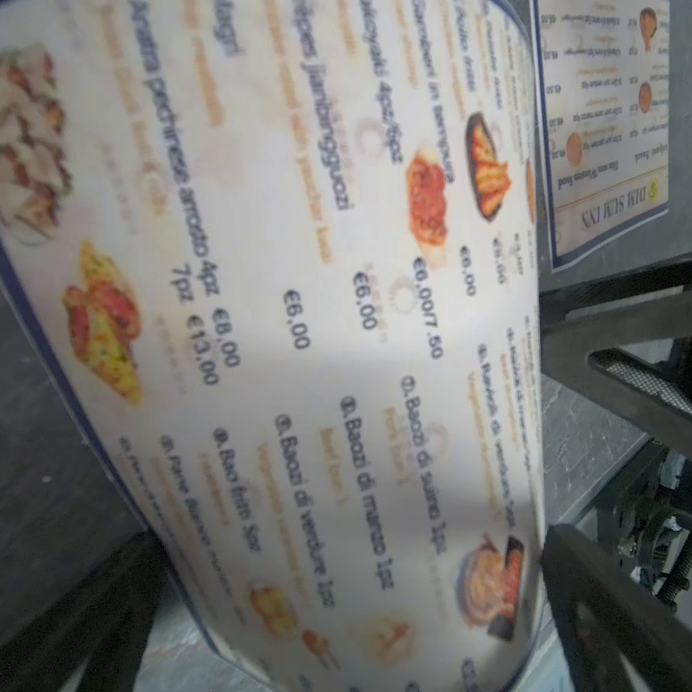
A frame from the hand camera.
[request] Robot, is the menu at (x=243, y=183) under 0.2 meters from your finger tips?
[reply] yes
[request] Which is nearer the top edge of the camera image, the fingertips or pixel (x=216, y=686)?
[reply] the fingertips
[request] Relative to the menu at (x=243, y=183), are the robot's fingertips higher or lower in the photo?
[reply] lower
